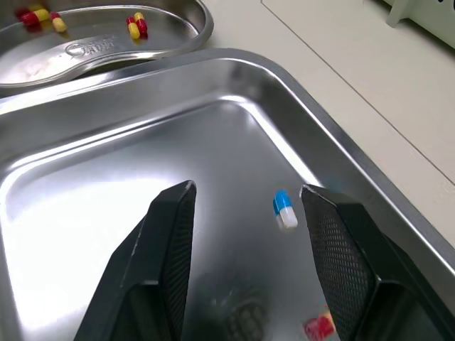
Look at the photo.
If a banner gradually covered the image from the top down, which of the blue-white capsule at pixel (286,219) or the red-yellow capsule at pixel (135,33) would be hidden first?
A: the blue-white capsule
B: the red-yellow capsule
B: the red-yellow capsule
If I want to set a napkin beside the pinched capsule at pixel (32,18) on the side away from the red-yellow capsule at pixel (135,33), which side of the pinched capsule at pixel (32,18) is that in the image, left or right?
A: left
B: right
A: left
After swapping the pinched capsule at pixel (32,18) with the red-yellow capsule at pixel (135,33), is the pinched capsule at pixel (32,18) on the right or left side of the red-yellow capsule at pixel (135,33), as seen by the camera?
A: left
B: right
B: right
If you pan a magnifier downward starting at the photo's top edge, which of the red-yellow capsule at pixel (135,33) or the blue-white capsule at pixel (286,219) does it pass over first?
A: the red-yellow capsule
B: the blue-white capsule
A: the red-yellow capsule
